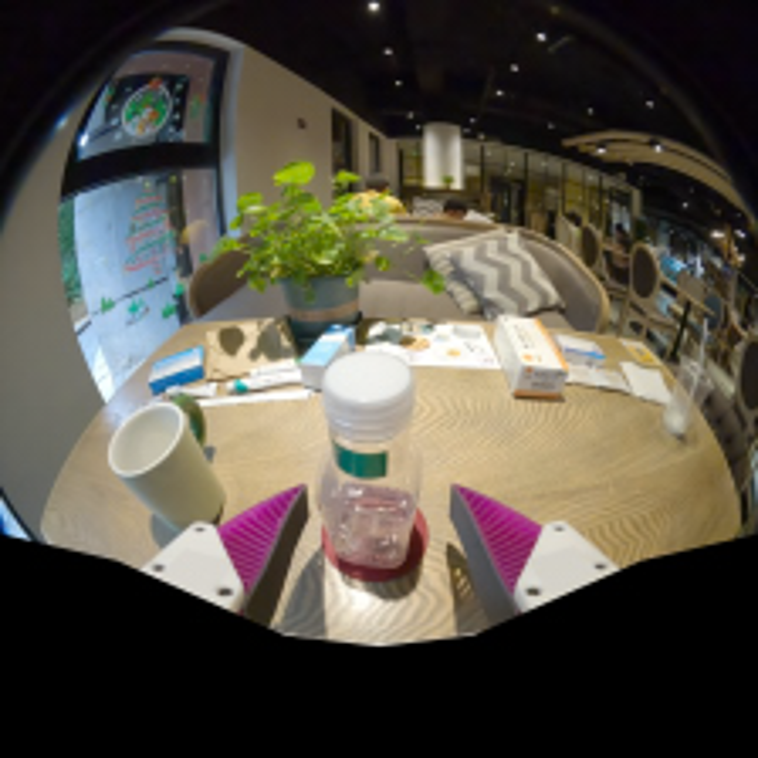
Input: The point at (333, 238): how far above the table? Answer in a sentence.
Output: Its height is 17.5 cm.
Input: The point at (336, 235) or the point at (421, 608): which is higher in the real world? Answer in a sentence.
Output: The point at (336, 235) is higher.
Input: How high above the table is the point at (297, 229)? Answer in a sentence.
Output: Its height is 19.1 cm.
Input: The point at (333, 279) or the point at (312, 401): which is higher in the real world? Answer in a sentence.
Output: The point at (333, 279) is higher.
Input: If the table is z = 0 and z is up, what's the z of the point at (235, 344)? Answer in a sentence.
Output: Its height is 2.9 cm.
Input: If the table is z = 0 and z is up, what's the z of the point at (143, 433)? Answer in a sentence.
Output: It's 8.0 cm up.
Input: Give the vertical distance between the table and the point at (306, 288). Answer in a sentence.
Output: It's 10.3 cm up.
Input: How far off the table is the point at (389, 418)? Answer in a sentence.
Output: Its height is 15.5 cm.
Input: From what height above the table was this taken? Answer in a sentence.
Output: It's 23.6 cm up.
